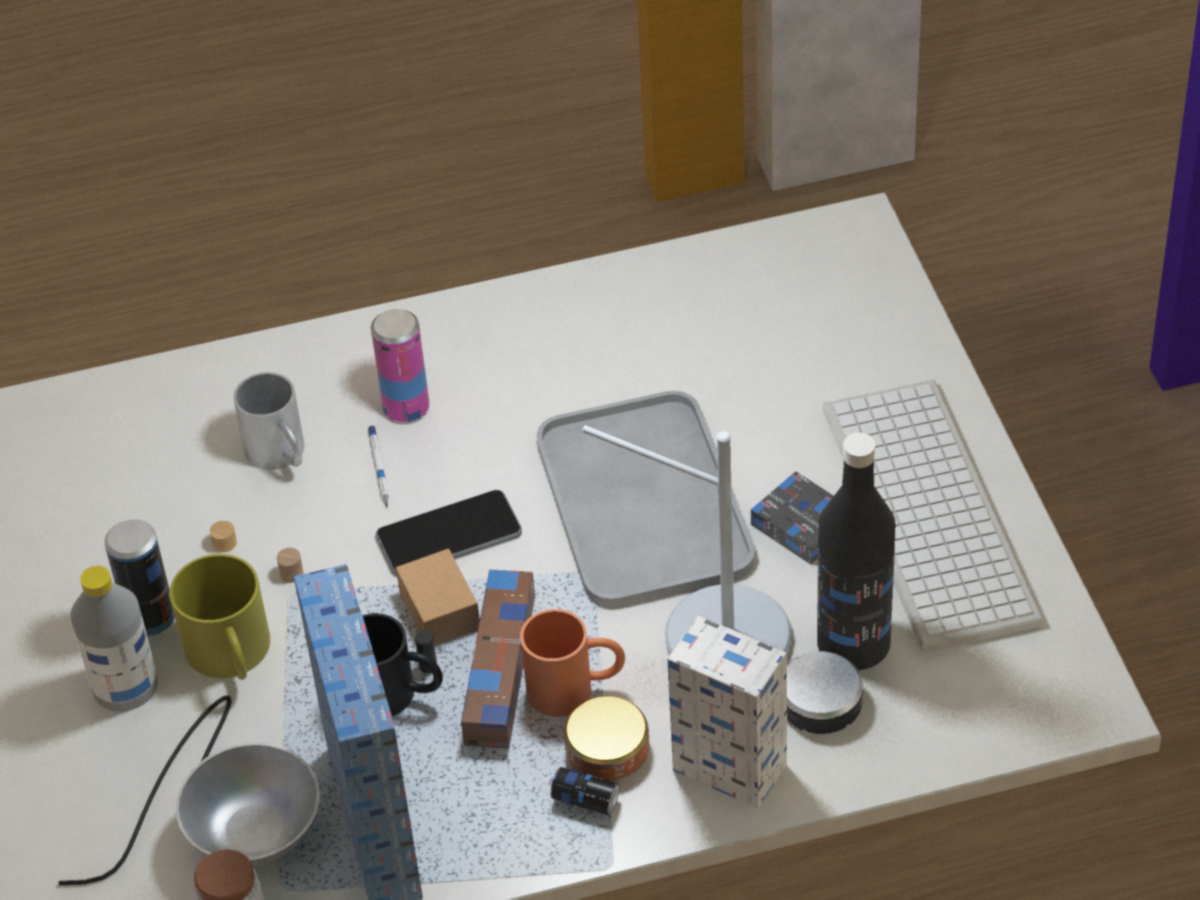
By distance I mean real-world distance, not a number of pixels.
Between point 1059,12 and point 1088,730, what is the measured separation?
2.045 m

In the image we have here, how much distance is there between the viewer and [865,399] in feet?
10.355

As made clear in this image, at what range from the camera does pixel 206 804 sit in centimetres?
282.2

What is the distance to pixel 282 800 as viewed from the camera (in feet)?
9.296

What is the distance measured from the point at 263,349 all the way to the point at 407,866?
31.00 inches

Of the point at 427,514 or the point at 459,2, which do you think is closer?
the point at 427,514

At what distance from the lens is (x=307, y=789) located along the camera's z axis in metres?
2.813

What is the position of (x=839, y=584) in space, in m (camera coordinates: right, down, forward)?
(0.237, 0.133, 2.825)

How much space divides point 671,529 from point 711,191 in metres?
1.409

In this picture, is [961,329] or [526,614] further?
[961,329]

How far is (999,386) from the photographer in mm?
4069

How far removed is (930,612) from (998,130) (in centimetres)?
165.9

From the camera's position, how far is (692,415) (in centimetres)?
316.6

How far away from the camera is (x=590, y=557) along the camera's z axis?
303.4 cm

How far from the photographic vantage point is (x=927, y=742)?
112.35 inches

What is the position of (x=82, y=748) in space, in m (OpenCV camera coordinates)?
(-0.526, 0.303, 2.899)

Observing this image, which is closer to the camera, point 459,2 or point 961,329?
point 961,329

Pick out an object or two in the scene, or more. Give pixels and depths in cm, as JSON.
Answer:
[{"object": "can", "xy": [141, 571], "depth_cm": 291.5}, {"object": "mug", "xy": [269, 421], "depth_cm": 309.0}]
